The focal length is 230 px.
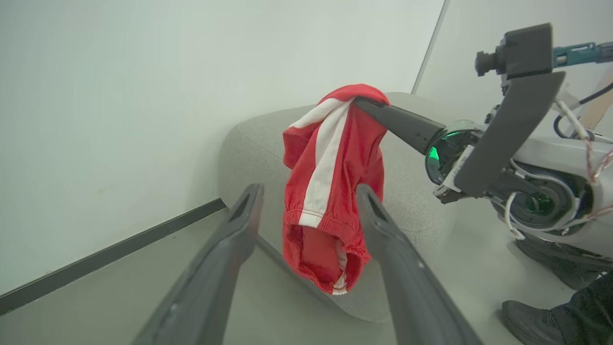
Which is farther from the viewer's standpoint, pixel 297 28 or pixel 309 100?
pixel 309 100

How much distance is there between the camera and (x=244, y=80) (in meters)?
0.62

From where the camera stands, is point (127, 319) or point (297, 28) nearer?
point (127, 319)

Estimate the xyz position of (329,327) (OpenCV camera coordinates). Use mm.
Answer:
(52, 345, 548)

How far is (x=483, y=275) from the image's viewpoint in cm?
74.4

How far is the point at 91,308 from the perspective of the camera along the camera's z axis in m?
0.48

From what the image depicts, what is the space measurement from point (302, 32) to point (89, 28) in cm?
51.1

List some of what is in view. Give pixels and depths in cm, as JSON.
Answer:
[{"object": "dark shoe", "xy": [527, 319], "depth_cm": 57.2}]

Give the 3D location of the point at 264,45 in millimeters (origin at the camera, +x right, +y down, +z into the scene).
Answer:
(-116, -364, 611)

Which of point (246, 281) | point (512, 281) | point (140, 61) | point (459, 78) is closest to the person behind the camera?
point (140, 61)

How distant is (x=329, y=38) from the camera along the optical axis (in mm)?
775

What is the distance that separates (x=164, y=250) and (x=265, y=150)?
411 mm

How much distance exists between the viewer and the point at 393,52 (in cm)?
113.0

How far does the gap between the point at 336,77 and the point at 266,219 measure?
65.8cm

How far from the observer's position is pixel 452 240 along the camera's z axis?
2.811 feet

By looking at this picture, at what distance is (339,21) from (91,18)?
2.212 ft

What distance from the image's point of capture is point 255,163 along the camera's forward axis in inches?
20.59

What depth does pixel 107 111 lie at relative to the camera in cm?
42.6
